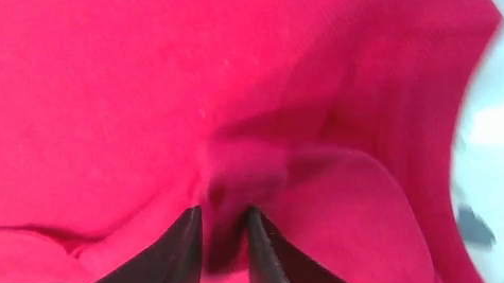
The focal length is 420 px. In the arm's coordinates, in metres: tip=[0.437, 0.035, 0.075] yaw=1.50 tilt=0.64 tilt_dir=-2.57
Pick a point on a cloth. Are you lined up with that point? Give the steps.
Cloth: pixel (99, 70)
Going straight down, the gripper lands at: (248, 190)
Gap right in the image ≈ -0.099 m
Gap up in the image ≈ 0.038 m
Image right, in the arm's axes = (cos(yaw), sin(yaw)) = (cos(1.50), sin(1.50)) = (0.071, 0.997)
Image up, in the arm's axes = (-sin(yaw), cos(yaw)) = (-0.997, 0.071)
Move = gap right × image right + gap up × image up = -0.099 × (0.071, 0.997) + 0.038 × (-0.997, 0.071) = (-0.045, -0.096) m
Target = tip + move = (0.437, 0.035) + (-0.045, -0.096) = (0.392, -0.061) m
Distance to move = √((-0.045)² + (-0.096)²) = 0.106 m
Lined up (within 0.02 m)? 0.106 ≥ 0.02, so no
